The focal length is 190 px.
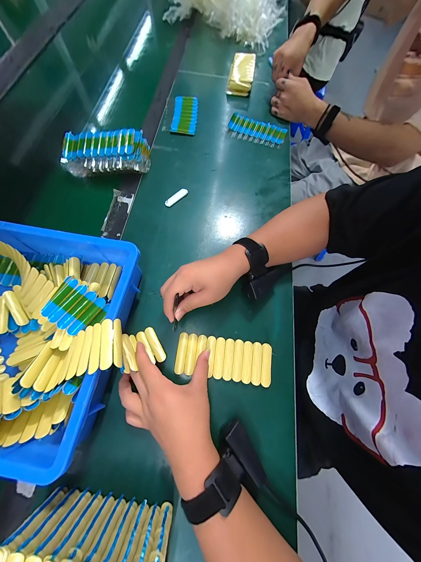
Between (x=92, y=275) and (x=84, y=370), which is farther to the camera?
(x=92, y=275)

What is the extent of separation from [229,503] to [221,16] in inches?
46.43

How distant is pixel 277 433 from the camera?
0.296 m

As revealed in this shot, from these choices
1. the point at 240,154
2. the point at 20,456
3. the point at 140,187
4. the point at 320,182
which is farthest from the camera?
the point at 320,182

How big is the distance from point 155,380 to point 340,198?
399 mm

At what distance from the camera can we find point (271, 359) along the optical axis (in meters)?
0.325

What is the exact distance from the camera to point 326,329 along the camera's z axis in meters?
0.387

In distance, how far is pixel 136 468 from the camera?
0.898 ft

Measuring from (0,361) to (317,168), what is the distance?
3.575 feet

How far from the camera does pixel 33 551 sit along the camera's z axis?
18.6 centimetres

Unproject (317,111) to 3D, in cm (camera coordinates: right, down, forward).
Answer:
(27.7, -43.8, 50.3)

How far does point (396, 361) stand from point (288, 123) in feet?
2.072

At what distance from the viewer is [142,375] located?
10.67 inches

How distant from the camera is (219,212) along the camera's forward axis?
0.431 metres

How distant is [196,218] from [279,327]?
27.7cm

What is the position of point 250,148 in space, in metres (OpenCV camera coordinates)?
(0.102, -0.341, 0.500)

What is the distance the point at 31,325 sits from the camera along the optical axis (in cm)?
31.6

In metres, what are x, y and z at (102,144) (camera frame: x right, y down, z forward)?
(-0.231, -0.291, 0.416)

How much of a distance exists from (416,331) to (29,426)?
1.561ft

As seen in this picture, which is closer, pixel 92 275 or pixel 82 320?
pixel 82 320

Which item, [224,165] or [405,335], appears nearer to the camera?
[405,335]

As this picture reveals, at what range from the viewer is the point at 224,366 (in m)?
0.316

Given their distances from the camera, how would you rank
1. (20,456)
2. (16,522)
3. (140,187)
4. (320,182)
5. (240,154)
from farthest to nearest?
(320,182) > (240,154) > (140,187) > (16,522) > (20,456)
